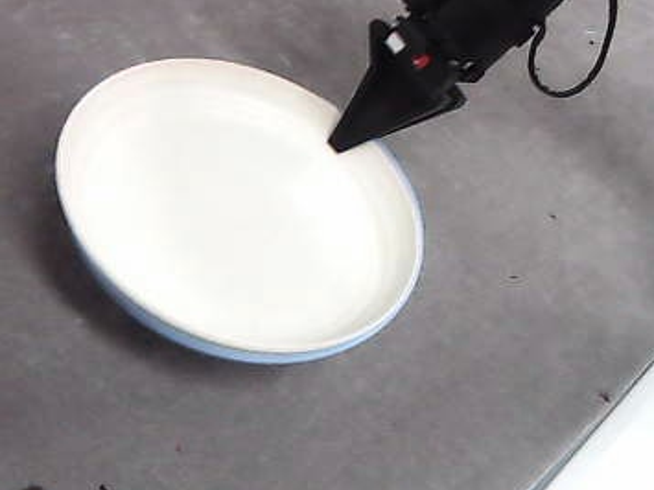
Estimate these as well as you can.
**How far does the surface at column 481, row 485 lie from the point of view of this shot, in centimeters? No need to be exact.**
48

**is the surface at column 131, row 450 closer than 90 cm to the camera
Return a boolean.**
true

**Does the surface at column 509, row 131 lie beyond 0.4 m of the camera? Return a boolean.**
true

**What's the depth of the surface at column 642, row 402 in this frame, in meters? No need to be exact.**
0.54

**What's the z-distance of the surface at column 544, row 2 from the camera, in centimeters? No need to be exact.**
48

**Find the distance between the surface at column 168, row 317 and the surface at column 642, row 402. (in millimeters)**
317

